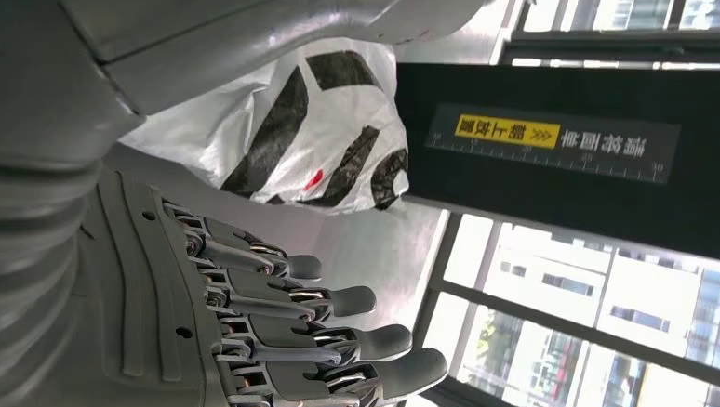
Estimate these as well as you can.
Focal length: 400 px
Operator: In this picture, how far from the camera is point <406, 71>? Roughly is fine.
Robot: About 430 mm.
Operator: Please tell me the depth of point <333, 282> as seen from the camera. Roughly is fine.
Robot: About 506 mm.
Operator: Is it more than 400 mm from the camera to point <587, 187>?
Robot: No.
Operator: Please report the distance between the lens and point <319, 222>. Roughly is fine.
Robot: About 414 mm.
Operator: How far off is point <429, 399> from whoever took this picture? Roughly is fine.
Robot: About 2291 mm.
